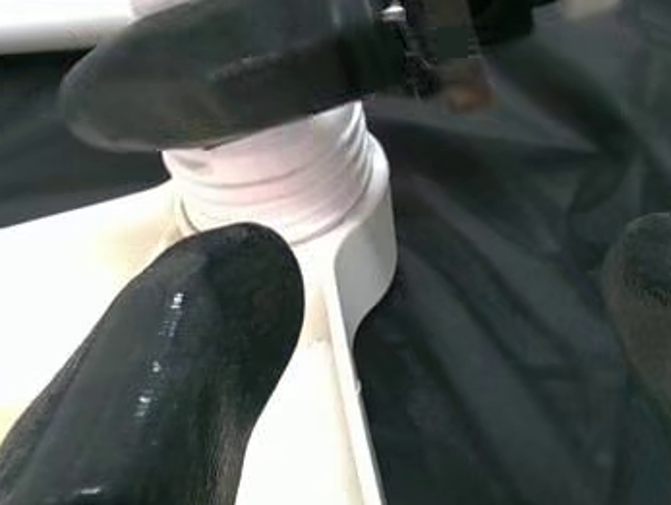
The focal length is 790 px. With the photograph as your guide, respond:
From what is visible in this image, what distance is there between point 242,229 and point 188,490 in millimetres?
36

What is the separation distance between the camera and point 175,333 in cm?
7.1

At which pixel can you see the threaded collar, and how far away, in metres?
(277, 165), 0.183 metres

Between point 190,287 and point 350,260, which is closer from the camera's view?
point 190,287

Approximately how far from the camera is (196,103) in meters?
0.150

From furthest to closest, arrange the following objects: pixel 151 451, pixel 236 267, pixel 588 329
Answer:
pixel 588 329
pixel 236 267
pixel 151 451

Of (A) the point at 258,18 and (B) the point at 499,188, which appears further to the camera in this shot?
(B) the point at 499,188

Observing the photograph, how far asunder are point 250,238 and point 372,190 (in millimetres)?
113

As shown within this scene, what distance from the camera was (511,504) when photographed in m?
0.167

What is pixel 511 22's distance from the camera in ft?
0.496

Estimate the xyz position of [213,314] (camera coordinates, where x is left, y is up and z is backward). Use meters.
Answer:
(0.012, -0.006, -0.077)

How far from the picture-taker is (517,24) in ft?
0.498

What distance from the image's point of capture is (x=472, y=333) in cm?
19.8

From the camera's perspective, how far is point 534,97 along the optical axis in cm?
25.6

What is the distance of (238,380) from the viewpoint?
0.081m

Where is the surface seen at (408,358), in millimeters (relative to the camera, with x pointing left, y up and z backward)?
(-18, -26, -197)

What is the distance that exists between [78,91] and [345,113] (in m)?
0.061

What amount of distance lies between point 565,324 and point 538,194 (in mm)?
48
